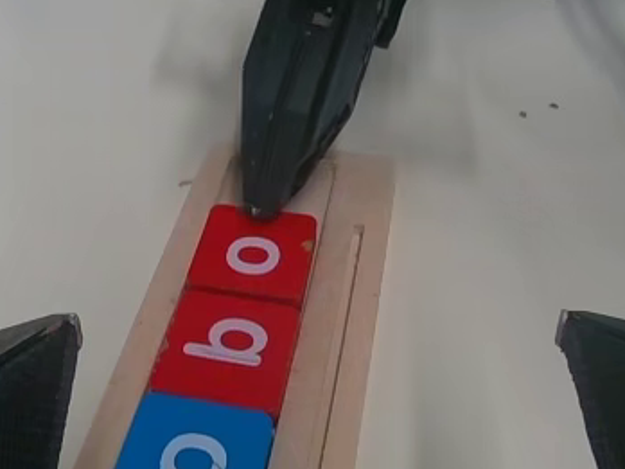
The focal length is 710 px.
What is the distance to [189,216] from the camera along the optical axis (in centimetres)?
19.4

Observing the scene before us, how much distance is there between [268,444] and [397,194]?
10.8cm

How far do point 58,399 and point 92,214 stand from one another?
0.423 feet

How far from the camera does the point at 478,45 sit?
288 mm

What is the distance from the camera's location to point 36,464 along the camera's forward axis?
0.271 feet

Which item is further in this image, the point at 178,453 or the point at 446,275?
the point at 446,275

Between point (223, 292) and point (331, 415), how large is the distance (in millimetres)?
42

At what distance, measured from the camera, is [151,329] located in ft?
0.552

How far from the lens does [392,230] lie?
0.218 meters

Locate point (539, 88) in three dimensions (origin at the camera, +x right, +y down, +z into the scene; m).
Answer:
(0.084, -0.054, 0.271)

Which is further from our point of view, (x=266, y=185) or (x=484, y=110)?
(x=484, y=110)

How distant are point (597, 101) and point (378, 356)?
0.469 ft

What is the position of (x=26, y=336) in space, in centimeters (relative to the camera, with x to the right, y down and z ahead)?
(-3.6, 1.3, 8.7)

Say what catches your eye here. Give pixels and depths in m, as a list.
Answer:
- wooden tray (340, 380): 0.162 m

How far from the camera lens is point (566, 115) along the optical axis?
261mm

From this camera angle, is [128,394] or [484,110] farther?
[484,110]

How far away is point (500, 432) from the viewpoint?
0.174 m

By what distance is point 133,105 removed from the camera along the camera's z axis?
250 mm
